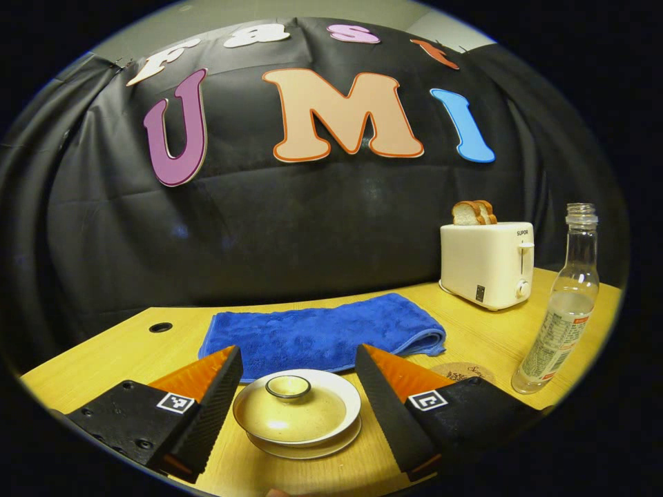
What is the depth value of the white toaster @ (x=487, y=266)? 30.2 cm
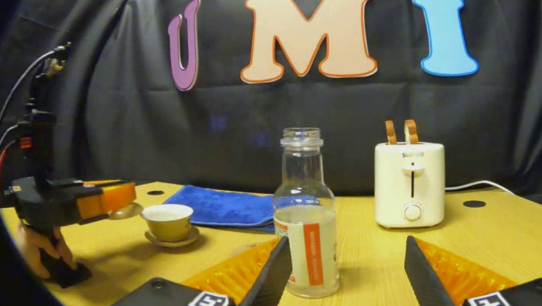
What is the depth value of the white toaster @ (x=409, y=184)? 35.3 cm
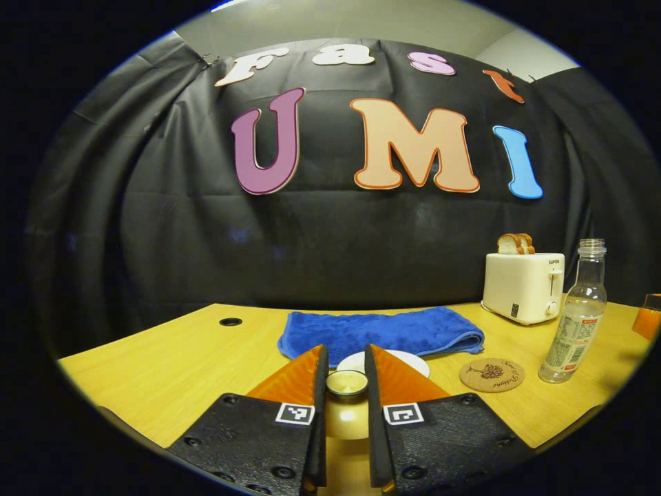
What is the depth value of the cork coaster @ (x=492, y=374)? 17.5 cm
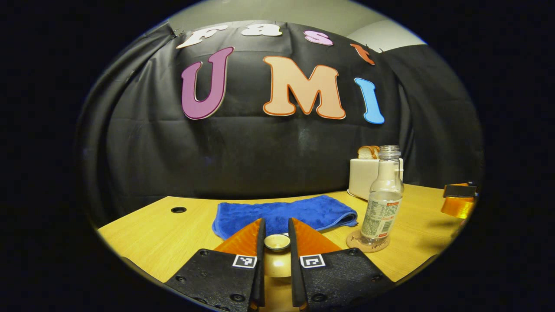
What is the depth value of the bottle @ (x=383, y=199)? 14.8 cm
